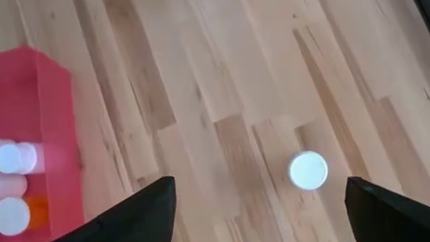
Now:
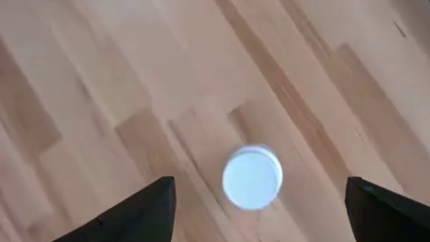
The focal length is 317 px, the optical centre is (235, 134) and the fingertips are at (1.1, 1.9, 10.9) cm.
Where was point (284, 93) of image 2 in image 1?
[337, 123]
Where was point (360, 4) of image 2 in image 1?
[402, 72]
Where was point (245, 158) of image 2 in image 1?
[303, 161]
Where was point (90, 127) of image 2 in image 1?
[197, 119]
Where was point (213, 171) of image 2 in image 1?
[276, 166]
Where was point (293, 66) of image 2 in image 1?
[346, 105]
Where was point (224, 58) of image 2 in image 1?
[299, 90]
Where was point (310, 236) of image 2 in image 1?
[335, 226]
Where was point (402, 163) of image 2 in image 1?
[413, 188]
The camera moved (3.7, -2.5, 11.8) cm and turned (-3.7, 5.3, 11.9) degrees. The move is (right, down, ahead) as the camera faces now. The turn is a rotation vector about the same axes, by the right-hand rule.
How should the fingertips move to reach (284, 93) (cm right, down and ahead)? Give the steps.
Match in image 1: (337, 123)
Lens distortion: small
Without the rotation = (337, 123) rotated by (3.7, -5.3, -11.9) degrees = (300, 86)
Parallax in x = 300 - 284 = 16 px
Pixels from centre = 300 - 235 = 65 px
Depth = (focal length × move right - pixels from centre × move ahead) / parallax = (317 × 3.7 - 65 × 11.8) / 16 = (1172.9 - 767) / 16 = 405.9 / 16 = 25.4 cm
Right of the camera = (x - centre x) × depth / focal length = (284 - 235) × 25.4 / 317 = 3.9 cm
Down from the camera = (y - centre y) × depth / focal length = (93 - 134) × 25.4 / 317 = -3.3 cm
From the fingertips = (right, down, depth) - fingertips = (3.9, -3.3, 25.4) - (1.1, 1.9, 10.9) = (2.8, -5.2, 14.5) cm
Between the fingers? no
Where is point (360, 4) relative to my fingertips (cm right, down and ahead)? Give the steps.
Match in image 1: (402, 72)
Lens distortion: small
Without the rotation = (402, 72) rotated by (3.7, -5.3, -11.9) degrees = (351, 24)
Parallax in y = 24 - 4 = 20 px
Pixels from centre = 24 - 134 = -110 px
Depth = (focal length × move down - pixels from centre × move ahead) / parallax = (317 × (-2.5) - (-110) × 11.8) / 20 = (-792.5 - (-1298)) / 20 = 505.5 / 20 = 25.3 cm
Right of the camera ≈ 10.1 cm
Down from the camera ≈ -10.6 cm
From the fingertips = (right, down, depth) - fingertips = (10.1, -10.6, 25.3) - (1.1, 1.9, 10.9) = (9.0, -12.5, 14.4) cm
Between the fingers? no
